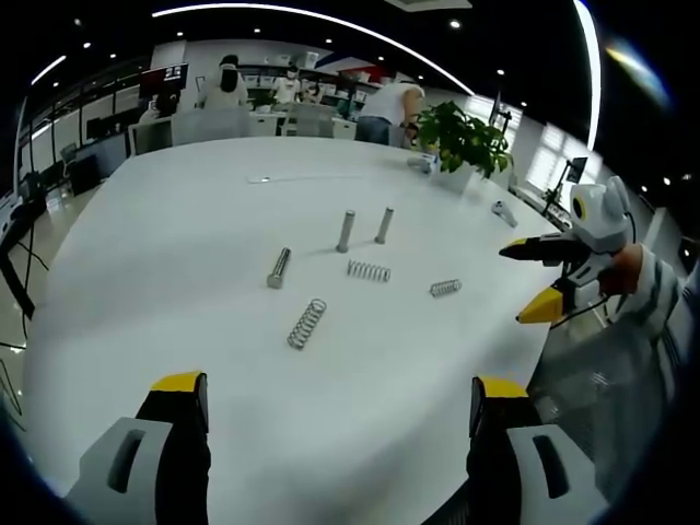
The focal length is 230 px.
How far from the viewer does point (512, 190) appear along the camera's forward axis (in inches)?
104.46

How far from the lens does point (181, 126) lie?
2.364 feet

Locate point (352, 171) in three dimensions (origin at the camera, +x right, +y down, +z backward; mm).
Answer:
(24, -300, -638)

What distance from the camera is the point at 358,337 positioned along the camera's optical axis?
0.700 feet

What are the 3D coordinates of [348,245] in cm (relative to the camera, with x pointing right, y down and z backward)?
(0.5, -3.8, -32.7)

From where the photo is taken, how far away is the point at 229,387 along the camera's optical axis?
0.148 metres

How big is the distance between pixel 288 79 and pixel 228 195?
4797 millimetres

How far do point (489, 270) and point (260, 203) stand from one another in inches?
16.99

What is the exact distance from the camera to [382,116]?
135.0cm

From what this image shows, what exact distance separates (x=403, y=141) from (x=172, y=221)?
1509 millimetres

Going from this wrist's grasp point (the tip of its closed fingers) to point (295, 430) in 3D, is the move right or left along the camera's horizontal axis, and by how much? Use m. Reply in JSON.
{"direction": "left", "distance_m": 0.039}

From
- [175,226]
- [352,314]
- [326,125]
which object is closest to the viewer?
[352,314]

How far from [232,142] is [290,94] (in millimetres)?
4008

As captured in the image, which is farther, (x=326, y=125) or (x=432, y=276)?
(x=326, y=125)

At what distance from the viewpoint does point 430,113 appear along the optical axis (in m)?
0.659

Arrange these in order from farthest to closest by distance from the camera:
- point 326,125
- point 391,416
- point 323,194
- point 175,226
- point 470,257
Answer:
point 326,125 → point 323,194 → point 470,257 → point 175,226 → point 391,416

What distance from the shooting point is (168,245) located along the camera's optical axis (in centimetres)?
24.8

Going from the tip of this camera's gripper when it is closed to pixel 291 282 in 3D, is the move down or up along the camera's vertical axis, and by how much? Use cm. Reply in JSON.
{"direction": "up", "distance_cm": 4.7}

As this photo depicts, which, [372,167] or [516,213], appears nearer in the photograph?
[372,167]

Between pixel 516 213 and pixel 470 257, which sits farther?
pixel 516 213

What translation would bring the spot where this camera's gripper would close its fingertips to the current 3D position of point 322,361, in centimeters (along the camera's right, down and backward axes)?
(-2.3, 1.7, -7.1)

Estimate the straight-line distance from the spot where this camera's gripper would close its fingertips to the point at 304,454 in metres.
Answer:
0.076

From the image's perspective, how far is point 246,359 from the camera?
0.171 metres

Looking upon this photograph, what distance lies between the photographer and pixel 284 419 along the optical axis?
0.463 ft

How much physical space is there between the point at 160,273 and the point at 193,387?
0.214 meters

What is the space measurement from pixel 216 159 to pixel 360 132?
129.1 centimetres

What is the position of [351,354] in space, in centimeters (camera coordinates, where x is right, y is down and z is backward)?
(0.6, 7.3, -19.7)
